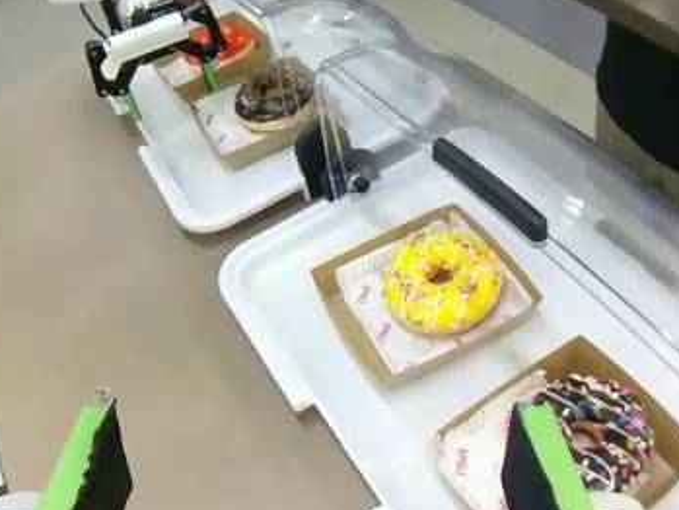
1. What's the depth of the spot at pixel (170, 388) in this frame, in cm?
57.5 centimeters.
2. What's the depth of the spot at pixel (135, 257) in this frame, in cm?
68.7 centimeters.
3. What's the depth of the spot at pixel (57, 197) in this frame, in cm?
78.1 centimeters.
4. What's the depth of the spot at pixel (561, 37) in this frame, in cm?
232.6 centimeters.
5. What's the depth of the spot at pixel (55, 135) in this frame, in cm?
86.9 centimeters.
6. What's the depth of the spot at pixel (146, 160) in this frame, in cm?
74.4 centimeters.
